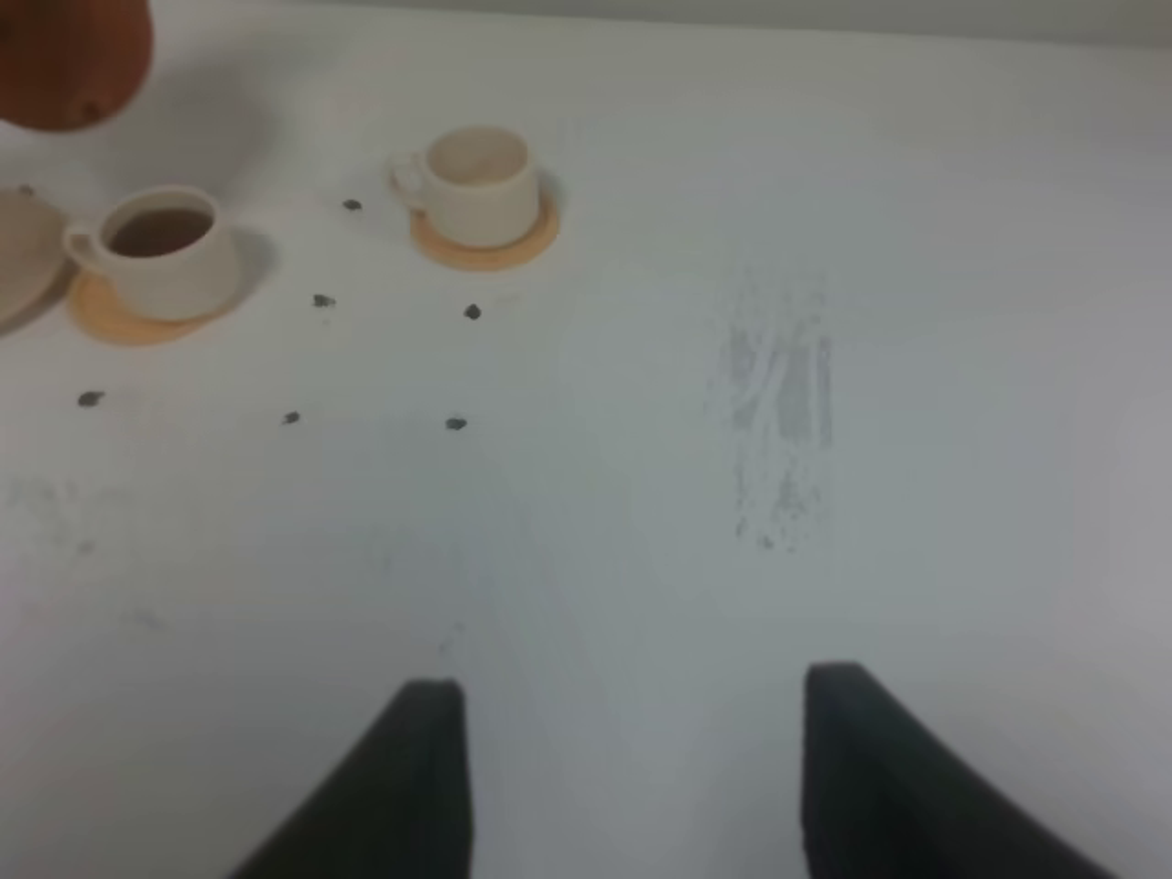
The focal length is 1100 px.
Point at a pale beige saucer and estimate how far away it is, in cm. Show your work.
Position in the image: (99, 312)
Edge pixels: (69, 300), (195, 331)
Size in the image = sqrt((195 - 69)^2 + (331 - 300)^2) = 130 px
True size ≈ 6.3 cm
Distance = focal length * true size / size in the image = 1100 * 6.3 / 130 = 53.3 cm
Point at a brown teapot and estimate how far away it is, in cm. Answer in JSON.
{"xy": [75, 55], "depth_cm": 43.9}
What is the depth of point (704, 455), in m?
0.443
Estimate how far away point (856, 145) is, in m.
0.595
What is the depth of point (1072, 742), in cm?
35.6
